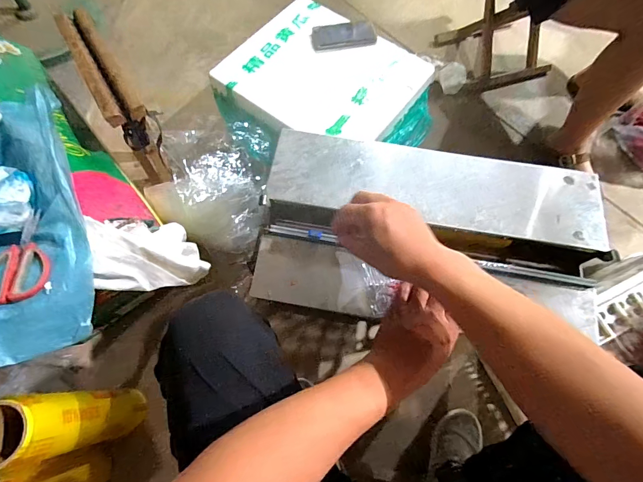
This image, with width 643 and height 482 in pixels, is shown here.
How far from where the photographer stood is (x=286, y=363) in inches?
34.05

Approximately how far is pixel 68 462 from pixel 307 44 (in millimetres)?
1026

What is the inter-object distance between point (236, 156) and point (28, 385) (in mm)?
678

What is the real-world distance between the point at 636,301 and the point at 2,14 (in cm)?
178.1

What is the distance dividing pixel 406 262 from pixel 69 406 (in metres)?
0.569

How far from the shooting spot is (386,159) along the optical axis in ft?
1.771

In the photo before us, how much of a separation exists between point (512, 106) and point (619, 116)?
0.301 meters

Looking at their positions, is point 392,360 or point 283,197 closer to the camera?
point 392,360

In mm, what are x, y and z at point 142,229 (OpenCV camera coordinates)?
(-307, -19, 597)

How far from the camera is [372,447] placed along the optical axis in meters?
0.752

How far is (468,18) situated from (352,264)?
1.224 metres

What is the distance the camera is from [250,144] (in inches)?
32.17

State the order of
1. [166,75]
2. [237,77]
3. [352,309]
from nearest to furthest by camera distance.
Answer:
[352,309] → [237,77] → [166,75]

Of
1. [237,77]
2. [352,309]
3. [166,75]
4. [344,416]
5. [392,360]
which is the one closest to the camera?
[344,416]

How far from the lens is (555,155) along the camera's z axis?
1017 mm

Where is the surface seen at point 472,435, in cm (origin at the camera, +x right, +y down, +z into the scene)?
(32.8, 42.1, 75.4)

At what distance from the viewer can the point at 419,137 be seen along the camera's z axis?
898 millimetres

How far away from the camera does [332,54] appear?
87.8cm

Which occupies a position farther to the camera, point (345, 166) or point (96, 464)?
point (96, 464)

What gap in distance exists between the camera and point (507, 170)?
1.757 feet

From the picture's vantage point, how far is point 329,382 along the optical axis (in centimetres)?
37.6

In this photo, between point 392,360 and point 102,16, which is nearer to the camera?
point 392,360

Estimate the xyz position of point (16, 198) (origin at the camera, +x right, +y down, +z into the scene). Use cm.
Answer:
(-44.8, -6.2, 51.0)
